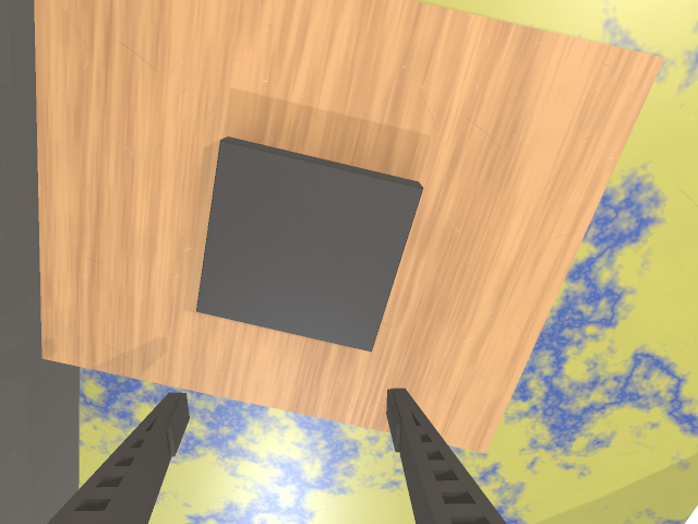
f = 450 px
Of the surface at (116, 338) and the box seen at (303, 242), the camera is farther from the surface at (116, 338).
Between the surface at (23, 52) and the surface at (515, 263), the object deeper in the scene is the surface at (23, 52).
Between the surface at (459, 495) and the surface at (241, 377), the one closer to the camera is the surface at (459, 495).
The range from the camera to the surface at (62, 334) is 354mm.
